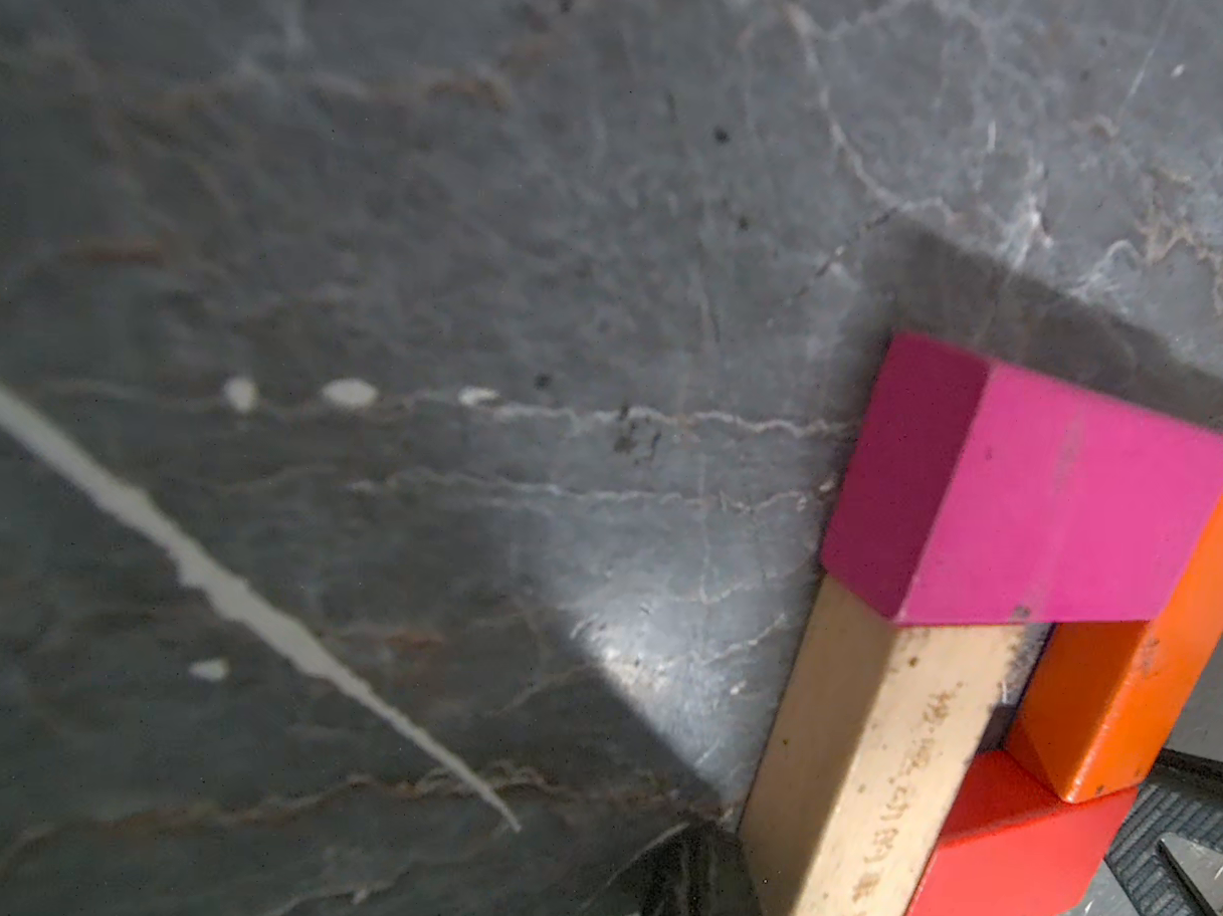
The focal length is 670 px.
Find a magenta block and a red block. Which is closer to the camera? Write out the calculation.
Magenta block: at (1027, 498), depth ~ 7.6 cm
Red block: at (1020, 846), depth ~ 11.2 cm
Compare the depths: 7.6 < 11.2
Closer: magenta block
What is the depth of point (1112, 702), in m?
0.111
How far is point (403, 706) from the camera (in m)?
0.066
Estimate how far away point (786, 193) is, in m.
0.065
